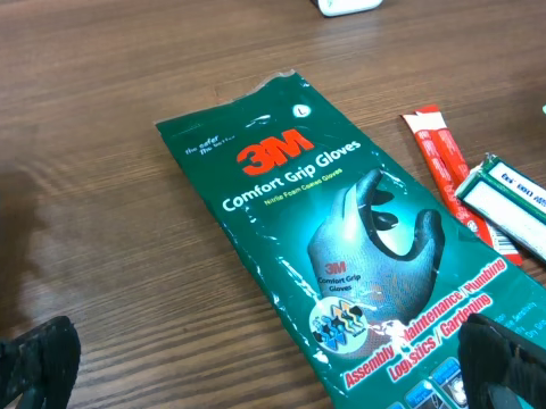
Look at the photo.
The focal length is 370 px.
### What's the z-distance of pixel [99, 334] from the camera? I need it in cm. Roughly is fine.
21 cm

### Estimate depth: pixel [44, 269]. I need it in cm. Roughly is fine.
24 cm

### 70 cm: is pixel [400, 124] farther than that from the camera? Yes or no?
no

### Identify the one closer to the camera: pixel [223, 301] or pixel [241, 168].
pixel [223, 301]

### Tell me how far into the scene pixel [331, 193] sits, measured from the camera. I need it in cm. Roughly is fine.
25 cm

